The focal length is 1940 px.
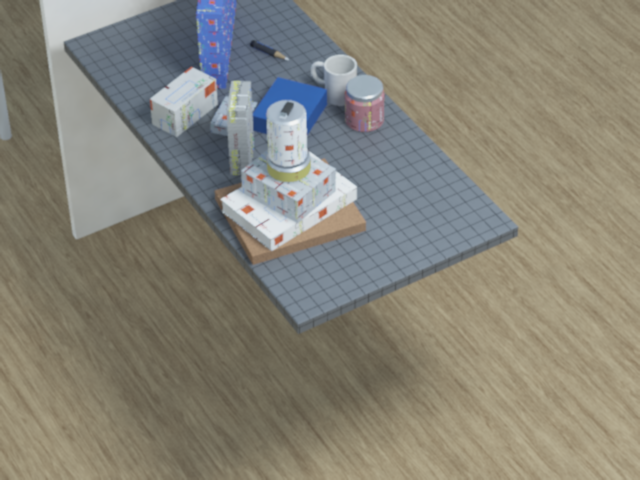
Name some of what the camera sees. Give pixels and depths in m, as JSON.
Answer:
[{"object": "box", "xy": [215, 37], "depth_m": 4.033}, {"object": "mug", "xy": [336, 77], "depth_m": 4.028}]

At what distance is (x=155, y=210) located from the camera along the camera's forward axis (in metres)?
4.810

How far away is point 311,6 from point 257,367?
136.6cm

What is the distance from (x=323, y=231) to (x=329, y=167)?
0.125 meters

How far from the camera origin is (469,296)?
457.8 cm

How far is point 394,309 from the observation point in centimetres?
455.0

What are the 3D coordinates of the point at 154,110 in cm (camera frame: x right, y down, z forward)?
(-34.2, -26.8, 400.9)

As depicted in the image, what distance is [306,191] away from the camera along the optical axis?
12.184 feet

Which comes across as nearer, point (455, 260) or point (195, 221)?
point (455, 260)

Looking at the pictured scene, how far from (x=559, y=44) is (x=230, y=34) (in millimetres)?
1356

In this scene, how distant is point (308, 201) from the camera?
373.2 cm

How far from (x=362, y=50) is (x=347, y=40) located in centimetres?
6.0

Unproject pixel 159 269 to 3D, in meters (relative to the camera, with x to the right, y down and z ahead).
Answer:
(-0.386, 0.071, 4.659)

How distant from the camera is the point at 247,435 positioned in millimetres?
4277

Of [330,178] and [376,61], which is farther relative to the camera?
[376,61]

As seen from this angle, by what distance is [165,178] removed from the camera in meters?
4.775

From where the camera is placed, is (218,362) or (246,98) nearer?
(246,98)

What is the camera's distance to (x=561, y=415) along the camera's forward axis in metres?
4.306
